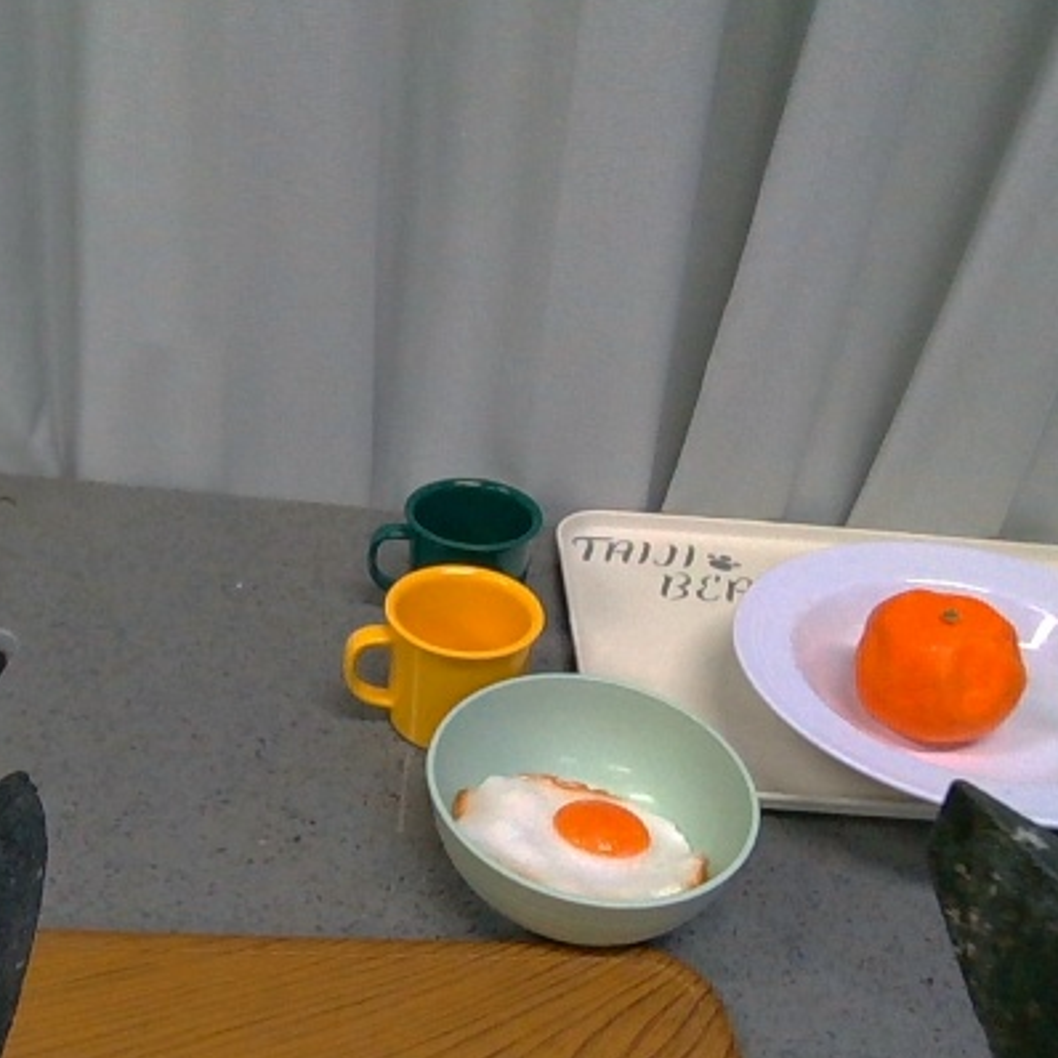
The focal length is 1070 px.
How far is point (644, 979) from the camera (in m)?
0.401
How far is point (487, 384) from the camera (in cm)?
68.1
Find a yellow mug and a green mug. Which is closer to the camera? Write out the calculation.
Yellow mug: at (463, 628), depth ≈ 52.9 cm
Green mug: at (503, 522), depth ≈ 60.6 cm
Compare the depths: 52.9 < 60.6
Answer: yellow mug
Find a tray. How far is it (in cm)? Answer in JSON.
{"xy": [657, 583], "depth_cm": 66.0}
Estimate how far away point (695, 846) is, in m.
0.444
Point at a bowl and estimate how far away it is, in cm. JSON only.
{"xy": [610, 735], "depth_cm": 47.9}
